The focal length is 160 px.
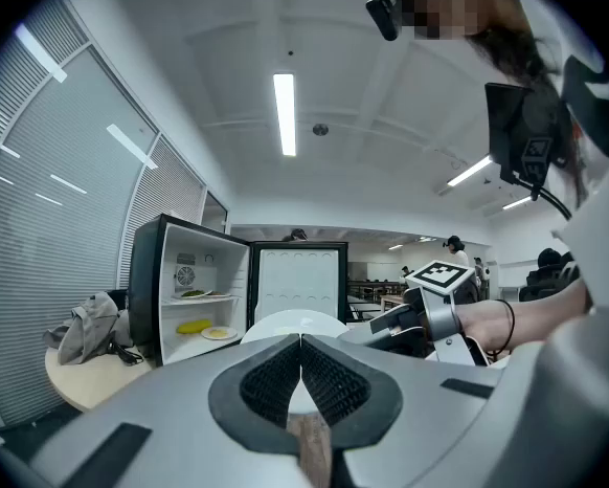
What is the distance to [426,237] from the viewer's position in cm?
327.0

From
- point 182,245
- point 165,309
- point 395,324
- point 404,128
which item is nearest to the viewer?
point 395,324

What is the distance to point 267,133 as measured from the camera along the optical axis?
2.56 metres

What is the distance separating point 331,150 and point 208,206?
265.7 centimetres

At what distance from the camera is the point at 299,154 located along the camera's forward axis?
3.09 metres

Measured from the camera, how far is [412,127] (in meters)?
2.23

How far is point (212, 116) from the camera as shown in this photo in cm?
195.3

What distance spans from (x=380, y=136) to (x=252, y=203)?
2862mm

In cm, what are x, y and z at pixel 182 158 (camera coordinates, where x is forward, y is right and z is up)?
(151.5, -146.4, 107.0)

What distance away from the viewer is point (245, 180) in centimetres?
331.4

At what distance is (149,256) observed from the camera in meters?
0.34

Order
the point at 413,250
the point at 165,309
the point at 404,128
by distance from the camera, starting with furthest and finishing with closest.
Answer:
the point at 413,250 → the point at 404,128 → the point at 165,309

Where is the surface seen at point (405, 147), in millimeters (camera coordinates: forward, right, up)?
(2663, 2036, 1972)

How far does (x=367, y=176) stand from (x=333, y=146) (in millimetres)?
1048

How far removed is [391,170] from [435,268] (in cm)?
406.1

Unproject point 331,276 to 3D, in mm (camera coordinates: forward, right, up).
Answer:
(628, 109, -133)

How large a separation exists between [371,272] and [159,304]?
4994 mm

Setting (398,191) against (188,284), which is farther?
(398,191)

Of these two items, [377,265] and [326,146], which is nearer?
[326,146]

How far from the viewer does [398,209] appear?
3.25 m

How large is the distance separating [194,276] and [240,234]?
3.18 m

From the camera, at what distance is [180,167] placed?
5.029 feet

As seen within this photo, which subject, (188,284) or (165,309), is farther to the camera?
(188,284)
